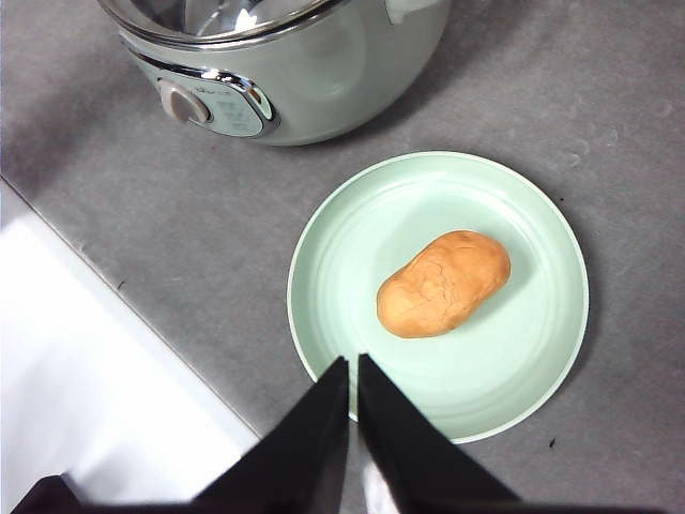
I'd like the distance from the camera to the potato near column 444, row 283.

Its depth is about 0.295 metres.

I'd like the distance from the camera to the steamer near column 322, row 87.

Its depth is about 0.320 metres.

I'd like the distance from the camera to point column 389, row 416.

Its depth is about 0.092 metres.

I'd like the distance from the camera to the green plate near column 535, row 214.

Its depth is about 0.333 metres.

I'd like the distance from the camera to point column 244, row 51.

Its depth is about 0.284 metres.

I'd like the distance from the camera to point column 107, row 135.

Its depth is about 0.456 metres.

